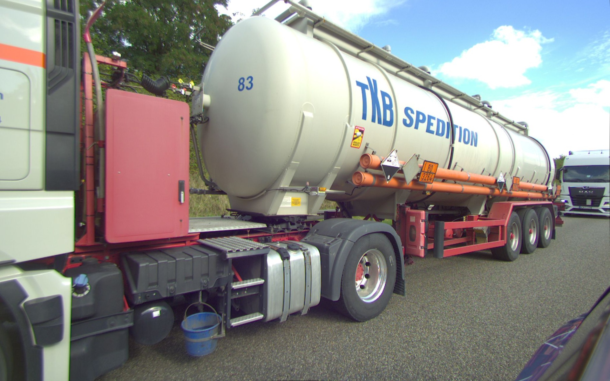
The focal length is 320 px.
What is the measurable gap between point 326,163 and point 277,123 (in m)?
0.84

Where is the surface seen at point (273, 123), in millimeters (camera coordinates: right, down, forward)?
(-277, -614, 3166)

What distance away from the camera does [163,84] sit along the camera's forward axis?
2741 mm

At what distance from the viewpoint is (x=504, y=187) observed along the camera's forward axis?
6.43m

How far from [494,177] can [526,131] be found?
16.5 feet

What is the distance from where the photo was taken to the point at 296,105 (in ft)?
10.3

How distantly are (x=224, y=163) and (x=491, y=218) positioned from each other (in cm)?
573

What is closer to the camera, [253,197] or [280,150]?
[280,150]

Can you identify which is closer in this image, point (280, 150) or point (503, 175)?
point (280, 150)

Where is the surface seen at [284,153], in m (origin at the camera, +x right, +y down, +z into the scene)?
(-0.17, -0.33, 3.29)

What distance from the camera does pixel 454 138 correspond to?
5268mm

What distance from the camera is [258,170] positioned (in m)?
3.41

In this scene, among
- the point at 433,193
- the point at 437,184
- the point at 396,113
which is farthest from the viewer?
the point at 433,193

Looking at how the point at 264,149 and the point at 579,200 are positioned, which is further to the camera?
the point at 579,200

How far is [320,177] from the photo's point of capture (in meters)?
3.82

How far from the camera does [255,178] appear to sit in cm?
350

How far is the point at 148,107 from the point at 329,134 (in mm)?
1845

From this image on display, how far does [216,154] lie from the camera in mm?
3758

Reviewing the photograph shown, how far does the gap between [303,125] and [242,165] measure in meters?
0.80

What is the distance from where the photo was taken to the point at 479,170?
20.3 ft

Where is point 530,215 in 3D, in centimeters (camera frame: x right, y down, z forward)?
(534, 63, 735)

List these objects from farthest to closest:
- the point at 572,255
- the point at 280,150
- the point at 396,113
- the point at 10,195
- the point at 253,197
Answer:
the point at 572,255, the point at 396,113, the point at 253,197, the point at 280,150, the point at 10,195

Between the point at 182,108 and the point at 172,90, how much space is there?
0.54 m
